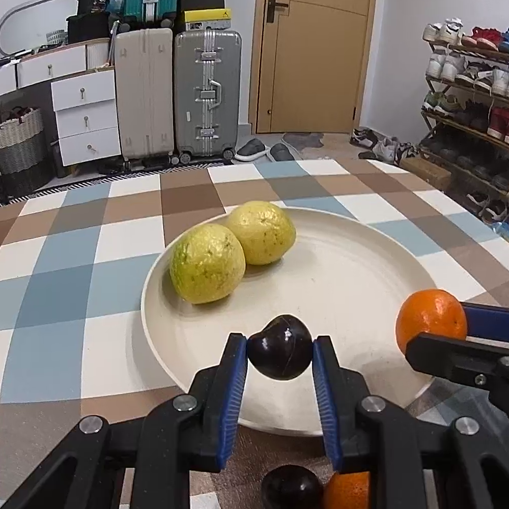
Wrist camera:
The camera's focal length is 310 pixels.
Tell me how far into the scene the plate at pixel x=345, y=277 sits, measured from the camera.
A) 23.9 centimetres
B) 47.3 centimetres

A

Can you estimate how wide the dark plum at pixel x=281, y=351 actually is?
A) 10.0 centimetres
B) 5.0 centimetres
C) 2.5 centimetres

C

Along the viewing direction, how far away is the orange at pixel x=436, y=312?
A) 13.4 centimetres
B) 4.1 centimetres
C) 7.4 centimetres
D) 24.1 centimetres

A

